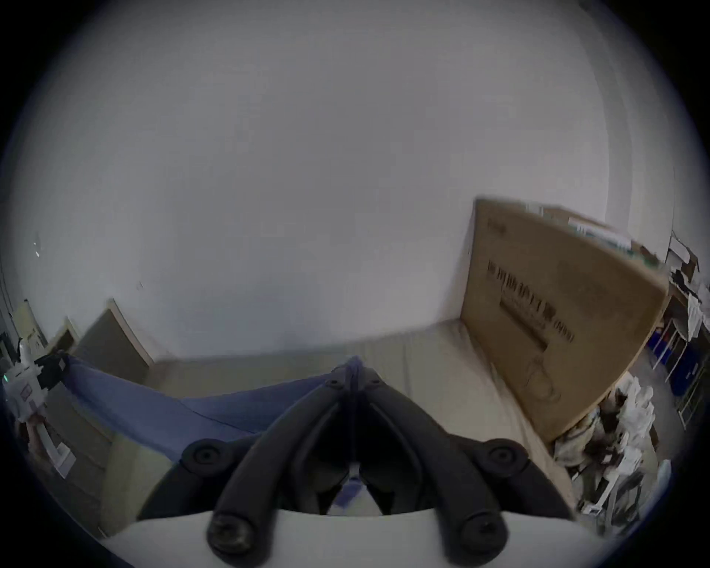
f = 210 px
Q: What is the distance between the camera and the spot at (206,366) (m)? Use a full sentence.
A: From the viewpoint of this photo, the spot at (206,366) is 0.67m away.
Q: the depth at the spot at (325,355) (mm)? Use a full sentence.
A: The estimated depth of the spot at (325,355) from the camera is 710mm.
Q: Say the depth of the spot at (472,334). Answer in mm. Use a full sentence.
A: The distance between the lens and the spot at (472,334) is 704mm.
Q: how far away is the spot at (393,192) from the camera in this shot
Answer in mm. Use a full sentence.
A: The camera is separated from the spot at (393,192) by 527mm.
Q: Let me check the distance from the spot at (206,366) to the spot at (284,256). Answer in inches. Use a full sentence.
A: The vector from the spot at (206,366) to the spot at (284,256) has a length of 23in.
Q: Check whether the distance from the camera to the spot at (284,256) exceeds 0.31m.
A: yes
